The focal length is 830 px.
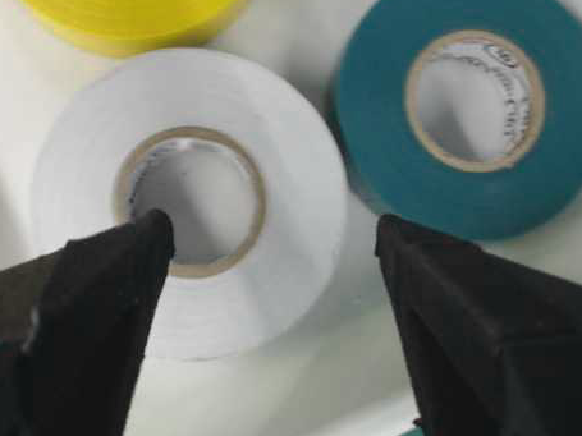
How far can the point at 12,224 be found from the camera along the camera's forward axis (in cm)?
21.9

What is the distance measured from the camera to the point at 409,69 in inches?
8.60

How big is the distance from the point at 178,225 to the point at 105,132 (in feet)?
0.097

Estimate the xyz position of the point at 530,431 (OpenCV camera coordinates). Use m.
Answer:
(0.025, 0.022, 0.086)

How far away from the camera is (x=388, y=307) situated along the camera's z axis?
22.7cm

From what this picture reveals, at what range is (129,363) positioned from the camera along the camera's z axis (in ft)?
0.422

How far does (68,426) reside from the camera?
119 millimetres

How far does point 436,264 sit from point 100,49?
13.1cm

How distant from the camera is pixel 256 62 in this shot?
22.9cm

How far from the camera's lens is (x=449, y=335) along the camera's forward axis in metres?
0.112

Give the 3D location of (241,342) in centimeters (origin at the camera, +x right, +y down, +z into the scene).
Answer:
(-1.2, 3.1, 20.7)

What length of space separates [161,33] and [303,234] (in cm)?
6.2

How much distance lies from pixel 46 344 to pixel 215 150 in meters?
0.125

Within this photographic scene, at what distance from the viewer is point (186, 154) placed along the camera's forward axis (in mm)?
212

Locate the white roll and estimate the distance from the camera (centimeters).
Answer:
(191, 201), 21.2 centimeters
